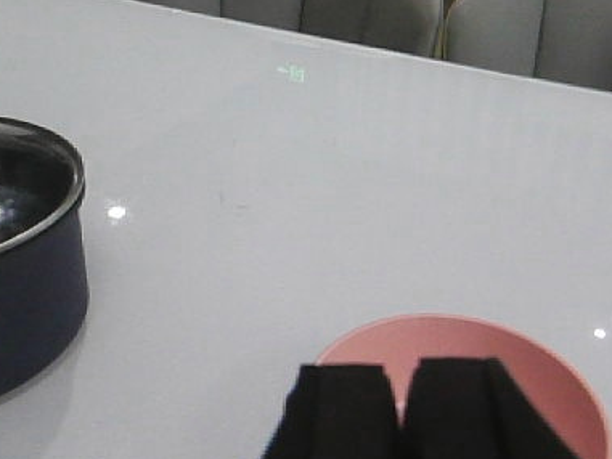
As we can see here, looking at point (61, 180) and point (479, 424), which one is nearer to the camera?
point (479, 424)

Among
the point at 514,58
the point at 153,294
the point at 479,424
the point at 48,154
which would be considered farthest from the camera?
the point at 514,58

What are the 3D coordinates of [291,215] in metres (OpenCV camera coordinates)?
(-0.011, -0.010, 0.592)

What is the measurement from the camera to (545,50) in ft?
3.585

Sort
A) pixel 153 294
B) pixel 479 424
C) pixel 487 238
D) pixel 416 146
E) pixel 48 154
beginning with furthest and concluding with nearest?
pixel 416 146, pixel 487 238, pixel 153 294, pixel 48 154, pixel 479 424

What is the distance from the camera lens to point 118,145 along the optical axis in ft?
2.248

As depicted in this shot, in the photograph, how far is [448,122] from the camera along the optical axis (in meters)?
0.750

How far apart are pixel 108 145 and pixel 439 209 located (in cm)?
28.5

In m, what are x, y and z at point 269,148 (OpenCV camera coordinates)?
(-0.032, -0.070, 0.689)

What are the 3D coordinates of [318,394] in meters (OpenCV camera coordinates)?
(0.002, 0.021, 0.103)

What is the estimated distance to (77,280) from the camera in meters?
0.445

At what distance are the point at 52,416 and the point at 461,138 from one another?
442 millimetres

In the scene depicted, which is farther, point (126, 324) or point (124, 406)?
point (126, 324)

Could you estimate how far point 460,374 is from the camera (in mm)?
105

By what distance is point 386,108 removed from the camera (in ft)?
2.543

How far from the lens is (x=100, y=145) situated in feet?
2.243

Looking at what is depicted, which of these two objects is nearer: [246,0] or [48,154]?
[48,154]

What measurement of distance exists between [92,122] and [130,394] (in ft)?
1.164

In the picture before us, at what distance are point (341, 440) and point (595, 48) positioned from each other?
1103 mm

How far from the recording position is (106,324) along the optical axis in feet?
1.573

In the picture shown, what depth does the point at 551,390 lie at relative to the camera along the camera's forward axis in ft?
1.211

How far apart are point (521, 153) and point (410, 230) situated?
0.180 metres

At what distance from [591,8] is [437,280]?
0.711m
